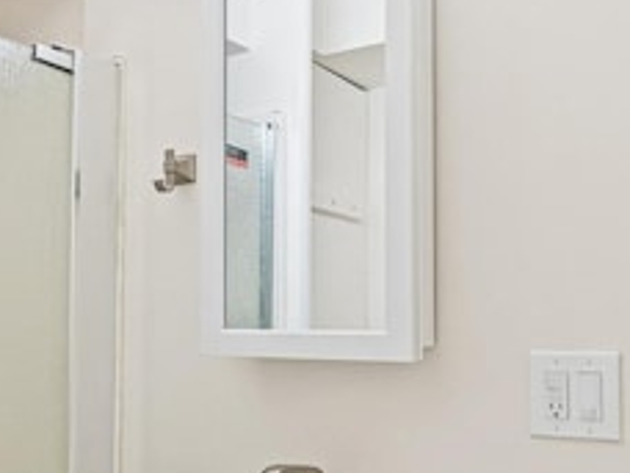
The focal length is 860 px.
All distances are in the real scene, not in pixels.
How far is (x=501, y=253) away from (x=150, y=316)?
2.37ft

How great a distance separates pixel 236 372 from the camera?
59.5 inches

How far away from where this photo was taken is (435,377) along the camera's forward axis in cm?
130

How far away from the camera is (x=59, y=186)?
169cm

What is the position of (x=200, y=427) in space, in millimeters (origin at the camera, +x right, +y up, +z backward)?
(-208, -352, -1554)

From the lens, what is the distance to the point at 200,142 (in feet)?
4.98

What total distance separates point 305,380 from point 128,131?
0.64m

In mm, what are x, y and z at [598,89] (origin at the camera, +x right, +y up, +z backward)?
(399, 203, -1204)

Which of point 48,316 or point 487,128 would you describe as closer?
point 487,128

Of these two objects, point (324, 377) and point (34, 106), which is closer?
point (324, 377)

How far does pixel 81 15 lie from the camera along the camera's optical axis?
181cm

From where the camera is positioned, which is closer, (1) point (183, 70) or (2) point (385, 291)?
(2) point (385, 291)

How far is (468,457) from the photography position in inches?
49.7

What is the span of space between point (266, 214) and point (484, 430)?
1.65 ft

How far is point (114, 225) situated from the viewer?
172 centimetres

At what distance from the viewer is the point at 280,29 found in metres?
1.44

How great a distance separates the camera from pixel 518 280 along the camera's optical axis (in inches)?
49.0

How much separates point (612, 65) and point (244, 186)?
2.02 feet

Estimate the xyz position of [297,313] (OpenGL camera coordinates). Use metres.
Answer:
(-0.03, -0.13, -1.38)

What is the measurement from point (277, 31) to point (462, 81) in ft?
1.08

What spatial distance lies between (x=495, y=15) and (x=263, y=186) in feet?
1.50
